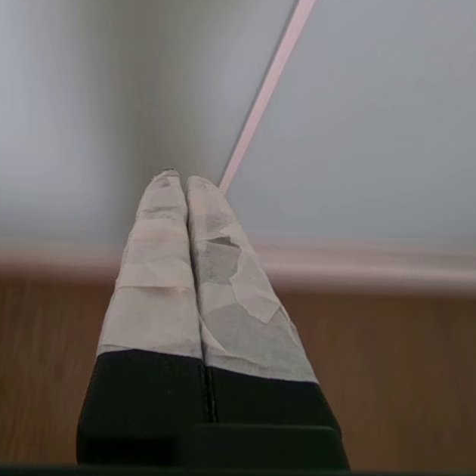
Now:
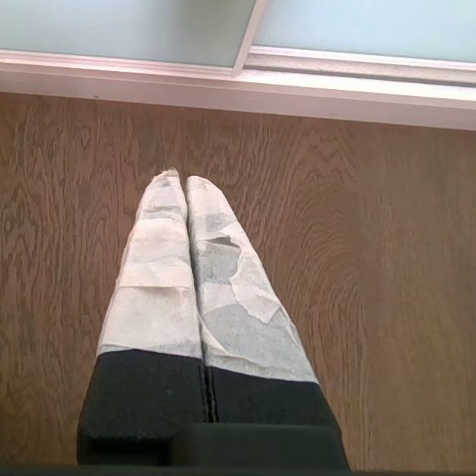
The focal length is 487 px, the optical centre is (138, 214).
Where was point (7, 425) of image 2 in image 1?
out of view
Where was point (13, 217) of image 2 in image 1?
out of view
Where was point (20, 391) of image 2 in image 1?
out of view
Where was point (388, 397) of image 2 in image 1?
out of view
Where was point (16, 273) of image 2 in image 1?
out of view
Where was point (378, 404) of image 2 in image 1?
out of view
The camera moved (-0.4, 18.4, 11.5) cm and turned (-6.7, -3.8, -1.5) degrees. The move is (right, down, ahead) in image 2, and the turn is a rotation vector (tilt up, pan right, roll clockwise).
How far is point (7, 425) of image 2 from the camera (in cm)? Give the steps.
In image 1: out of view, so can't triangulate
Depth ≈ 62.1 cm
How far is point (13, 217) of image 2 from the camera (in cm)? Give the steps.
In image 1: out of view, so can't triangulate
Depth ≈ 70.2 cm
